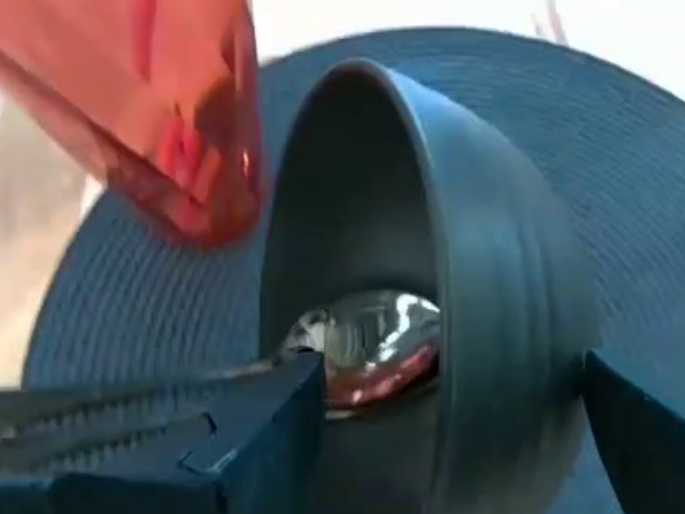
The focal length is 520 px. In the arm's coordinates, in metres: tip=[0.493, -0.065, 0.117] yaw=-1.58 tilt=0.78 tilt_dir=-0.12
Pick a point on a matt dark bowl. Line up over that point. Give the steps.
Matt dark bowl: at (469, 332)
Spot straight below the gripper: (441, 372)
Offset right in the image ~ 0.000 m
Offset up in the image ~ 0.000 m
Image right, in the arm's axes = (cos(yaw), sin(yaw)) = (cos(-1.58), sin(-1.58)) = (-0.009, -1.000)
Image up, in the arm's axes = (-sin(yaw), cos(yaw)) = (1.000, -0.009)
Move = offset right * image right + offset up * image up = 0.000 * (-0.009, -1.000) + 0.000 * (1.000, -0.009) = (0.000, 0.000) m
New position = tip + move = (0.493, -0.065) + (0.000, 0.000) = (0.493, -0.065) m
Distance to move = sqrt(0.000**2 + 0.000**2) = 0.000 m
Lined up to begin with (within 0.02 m)? 0.000 < 0.02, so yes
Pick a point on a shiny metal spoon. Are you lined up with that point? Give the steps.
Shiny metal spoon: at (365, 340)
Spot straight below the gripper: (441, 372)
Offset right in the image ~ -0.015 m
Offset up in the image ~ 0.016 m
Image right, in the arm's axes = (cos(yaw), sin(yaw)) = (cos(-1.58), sin(-1.58)) = (-0.009, -1.000)
Image up, in the arm's axes = (-sin(yaw), cos(yaw)) = (1.000, -0.009)
Move = offset right * image right + offset up * image up = -0.015 * (-0.009, -1.000) + 0.016 * (1.000, -0.009) = (0.016, 0.015) m
New position = tip + move = (0.493, -0.065) + (0.016, 0.015) = (0.509, -0.050) m
Distance to move = sqrt(0.016**2 + 0.015**2) = 0.022 m
Lined up (within 0.02 m)? 0.022 >= 0.02, so no
